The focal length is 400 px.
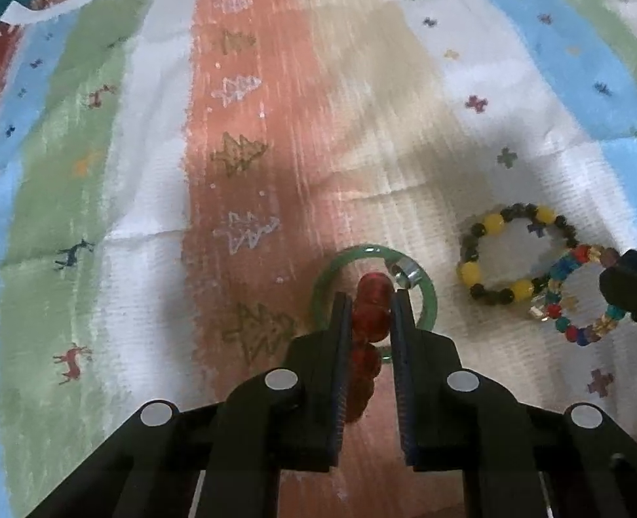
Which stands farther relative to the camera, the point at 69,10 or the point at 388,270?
the point at 69,10

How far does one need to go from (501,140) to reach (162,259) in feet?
0.838

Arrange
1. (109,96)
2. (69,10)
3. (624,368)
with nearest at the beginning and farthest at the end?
(624,368)
(109,96)
(69,10)

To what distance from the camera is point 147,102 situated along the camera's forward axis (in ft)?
1.021

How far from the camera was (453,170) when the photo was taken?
265mm

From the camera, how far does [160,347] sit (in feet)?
0.751

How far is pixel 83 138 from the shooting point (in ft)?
1.002

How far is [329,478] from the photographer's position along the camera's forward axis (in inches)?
7.66

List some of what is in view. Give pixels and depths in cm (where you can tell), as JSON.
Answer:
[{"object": "multicoloured bead bracelet", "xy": [577, 305]}, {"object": "striped cloth", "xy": [298, 115], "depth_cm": 29.4}, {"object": "small metal ring", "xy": [407, 274]}, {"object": "green bangle", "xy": [432, 299]}, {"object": "red bead bracelet", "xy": [371, 299]}]

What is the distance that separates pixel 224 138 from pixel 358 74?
12.2 cm

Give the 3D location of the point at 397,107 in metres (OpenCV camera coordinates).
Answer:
(0.060, -0.116, 0.291)

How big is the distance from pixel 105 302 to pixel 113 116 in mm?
172

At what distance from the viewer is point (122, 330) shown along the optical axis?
235 millimetres

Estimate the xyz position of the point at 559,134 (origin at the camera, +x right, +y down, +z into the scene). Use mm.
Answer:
(189, -95, 266)

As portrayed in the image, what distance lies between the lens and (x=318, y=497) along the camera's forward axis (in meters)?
0.190

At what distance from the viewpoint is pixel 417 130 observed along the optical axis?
281 mm

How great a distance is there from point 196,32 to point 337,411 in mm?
389

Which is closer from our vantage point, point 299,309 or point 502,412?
point 502,412
